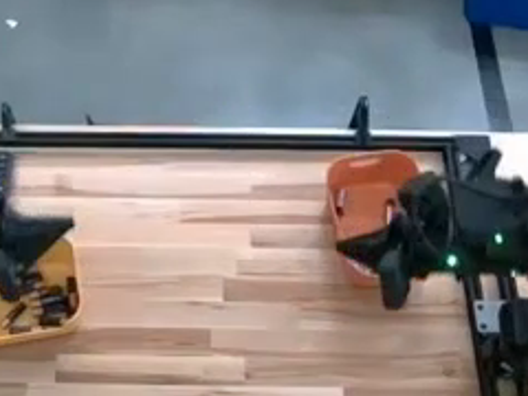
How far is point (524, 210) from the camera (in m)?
0.630
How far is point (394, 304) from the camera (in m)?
0.714
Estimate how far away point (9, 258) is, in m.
0.746
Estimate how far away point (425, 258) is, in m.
0.744
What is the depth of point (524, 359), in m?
0.910
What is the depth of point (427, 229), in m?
0.720
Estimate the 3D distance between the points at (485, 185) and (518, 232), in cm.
5.2
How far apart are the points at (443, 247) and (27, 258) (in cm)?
45.6
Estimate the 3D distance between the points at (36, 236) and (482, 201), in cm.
47.9
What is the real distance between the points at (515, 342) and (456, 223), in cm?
26.0
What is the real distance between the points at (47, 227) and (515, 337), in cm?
61.0
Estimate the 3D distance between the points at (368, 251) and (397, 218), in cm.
4.9
